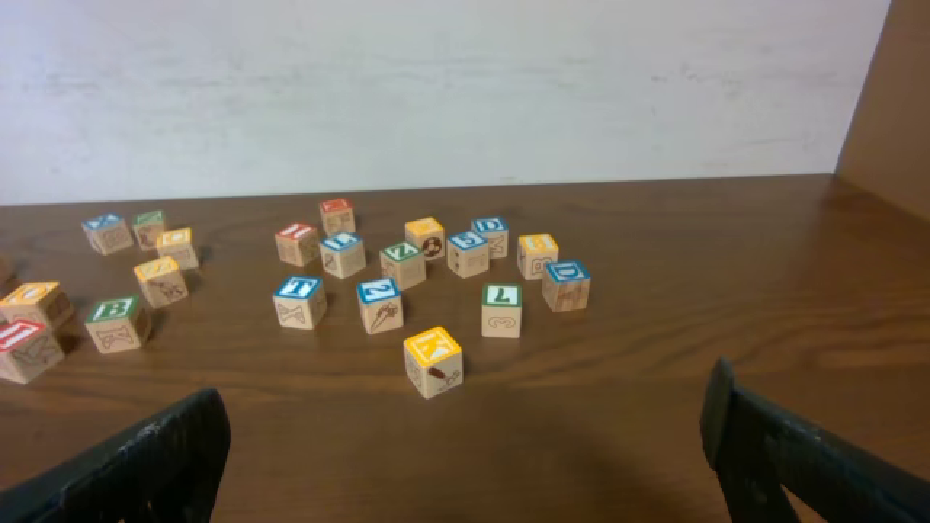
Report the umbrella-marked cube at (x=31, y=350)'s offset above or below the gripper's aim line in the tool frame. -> Down: 12.4 cm
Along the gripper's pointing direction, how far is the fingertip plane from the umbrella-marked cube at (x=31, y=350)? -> 19.9 cm
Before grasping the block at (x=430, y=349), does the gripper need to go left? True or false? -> True
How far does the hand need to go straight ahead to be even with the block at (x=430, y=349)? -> 18.4 cm
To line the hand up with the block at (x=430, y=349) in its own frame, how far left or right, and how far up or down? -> Left: 2.1 cm, then down: 11.0 cm
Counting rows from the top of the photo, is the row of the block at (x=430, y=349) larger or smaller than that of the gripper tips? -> Smaller
